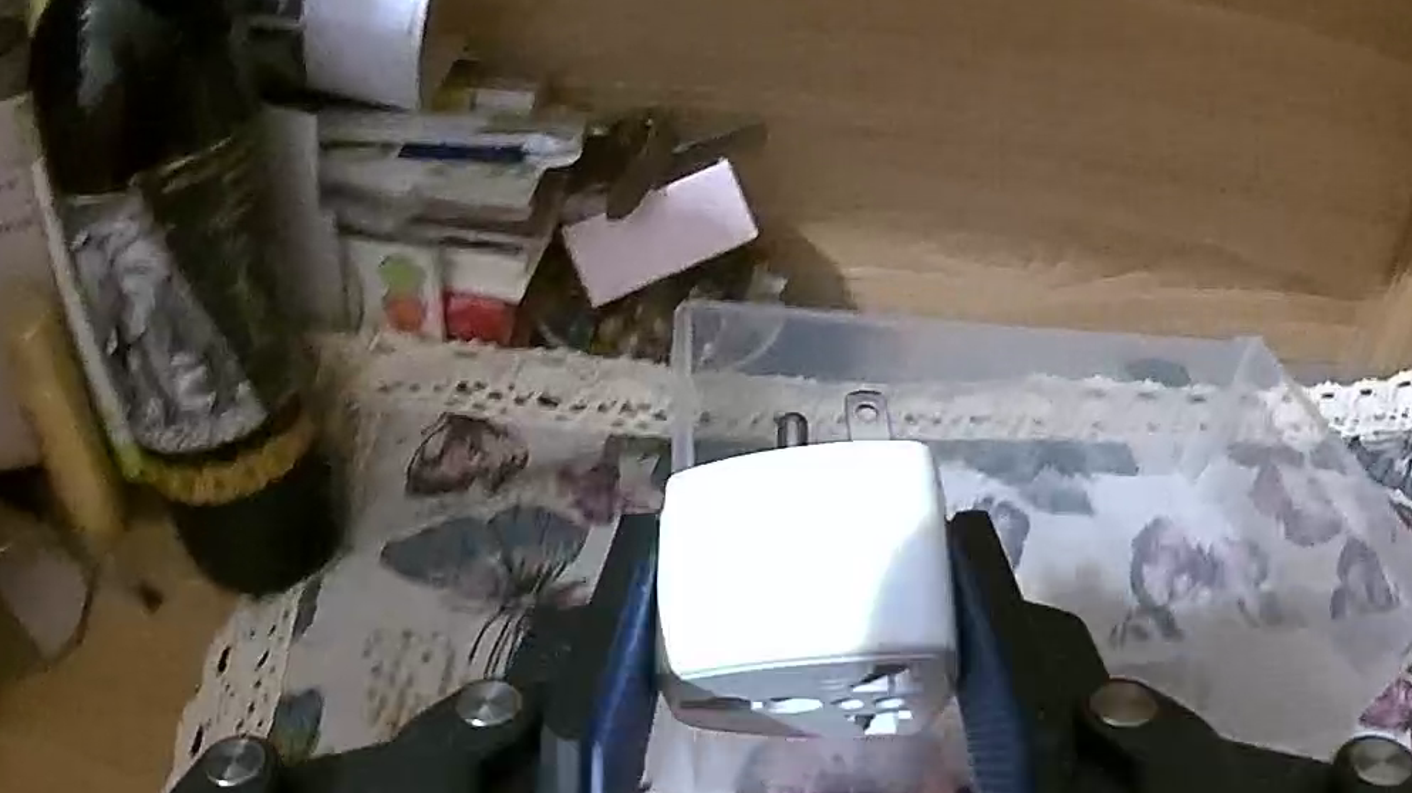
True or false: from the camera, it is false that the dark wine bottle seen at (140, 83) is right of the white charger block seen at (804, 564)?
True.
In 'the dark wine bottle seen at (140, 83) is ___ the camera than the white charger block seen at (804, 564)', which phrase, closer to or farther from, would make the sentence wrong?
Closer to.
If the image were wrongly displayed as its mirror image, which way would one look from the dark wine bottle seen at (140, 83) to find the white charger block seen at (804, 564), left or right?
Left.
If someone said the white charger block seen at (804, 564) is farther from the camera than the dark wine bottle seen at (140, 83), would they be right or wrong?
Wrong.
